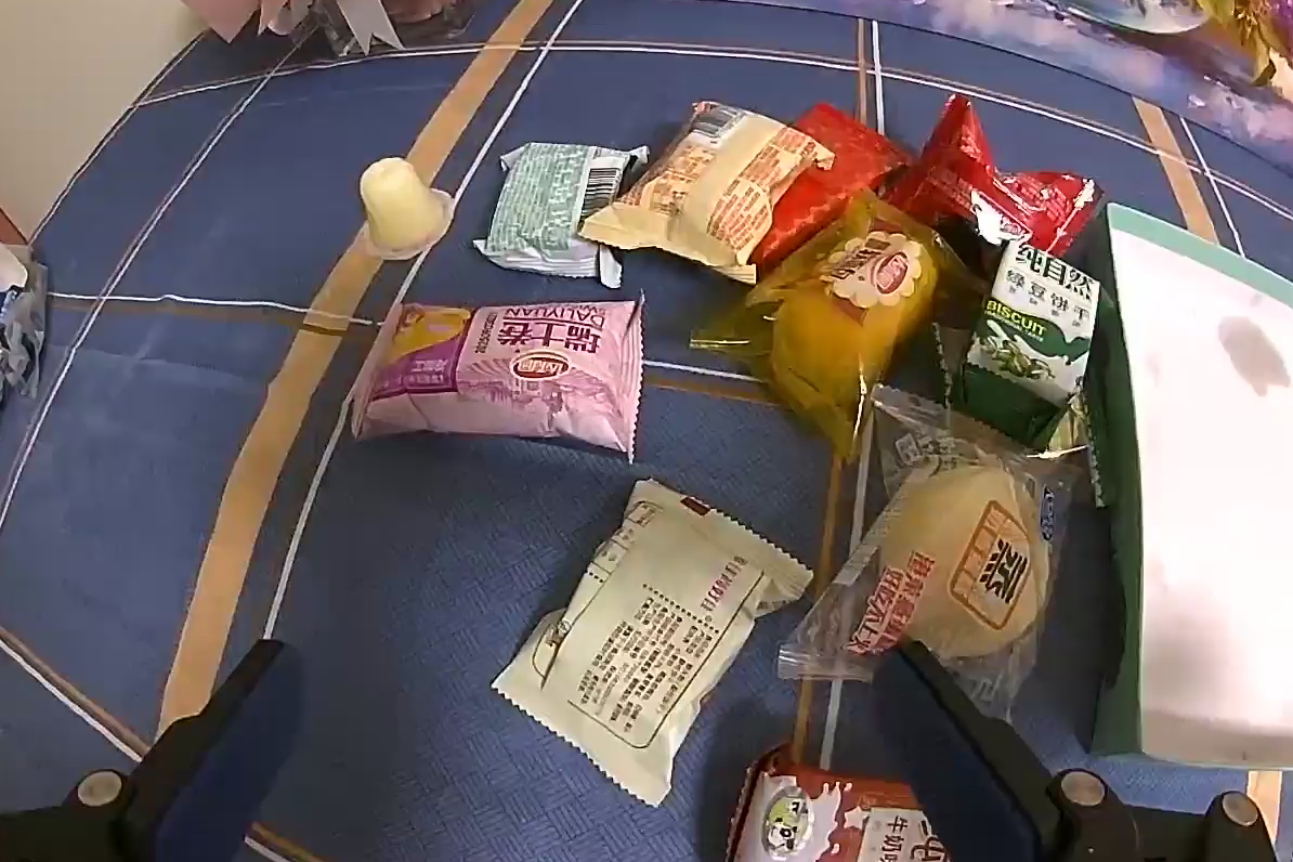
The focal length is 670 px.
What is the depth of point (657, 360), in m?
0.250
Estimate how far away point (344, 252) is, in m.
0.306
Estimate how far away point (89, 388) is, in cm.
30.5
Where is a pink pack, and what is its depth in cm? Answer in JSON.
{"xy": [504, 379], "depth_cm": 21.4}
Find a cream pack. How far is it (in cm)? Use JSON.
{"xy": [655, 644], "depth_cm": 18.8}
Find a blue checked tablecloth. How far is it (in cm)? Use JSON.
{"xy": [395, 807], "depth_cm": 19.3}
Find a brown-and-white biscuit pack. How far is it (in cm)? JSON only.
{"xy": [850, 850], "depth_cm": 14.5}
